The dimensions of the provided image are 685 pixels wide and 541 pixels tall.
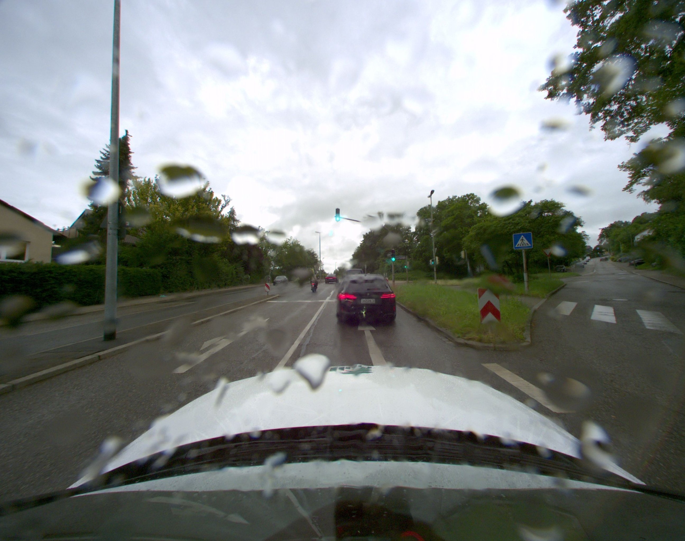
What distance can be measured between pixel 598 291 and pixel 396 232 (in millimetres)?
44686

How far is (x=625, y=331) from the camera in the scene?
5947 millimetres

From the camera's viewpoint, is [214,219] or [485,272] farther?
[485,272]

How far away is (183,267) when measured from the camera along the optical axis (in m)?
22.9

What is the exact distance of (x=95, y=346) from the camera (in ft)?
17.6

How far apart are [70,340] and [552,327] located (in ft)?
40.9

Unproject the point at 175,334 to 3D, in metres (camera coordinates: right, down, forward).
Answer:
(-4.56, 1.73, 6.80)

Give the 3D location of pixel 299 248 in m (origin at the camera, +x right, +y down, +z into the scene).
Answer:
(-14.87, -6.19, 79.23)

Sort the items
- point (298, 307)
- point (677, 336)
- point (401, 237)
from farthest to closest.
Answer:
point (401, 237) → point (298, 307) → point (677, 336)

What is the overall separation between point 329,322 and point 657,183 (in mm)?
51836

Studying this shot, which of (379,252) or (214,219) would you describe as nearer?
(214,219)

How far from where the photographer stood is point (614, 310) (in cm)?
854

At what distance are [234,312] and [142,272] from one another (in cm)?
1287

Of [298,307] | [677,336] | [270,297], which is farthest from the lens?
[270,297]

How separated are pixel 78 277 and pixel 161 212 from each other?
30.5 feet

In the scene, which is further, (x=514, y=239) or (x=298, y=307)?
(x=514, y=239)

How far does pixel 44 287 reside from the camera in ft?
40.0

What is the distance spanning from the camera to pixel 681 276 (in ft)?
63.2

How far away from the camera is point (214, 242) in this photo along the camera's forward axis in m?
26.6

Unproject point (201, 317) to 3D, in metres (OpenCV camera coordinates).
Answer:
(-4.96, 1.63, 8.71)

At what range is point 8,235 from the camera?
1708 centimetres

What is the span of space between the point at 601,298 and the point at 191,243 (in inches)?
1147

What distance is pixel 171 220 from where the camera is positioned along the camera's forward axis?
22.0 m
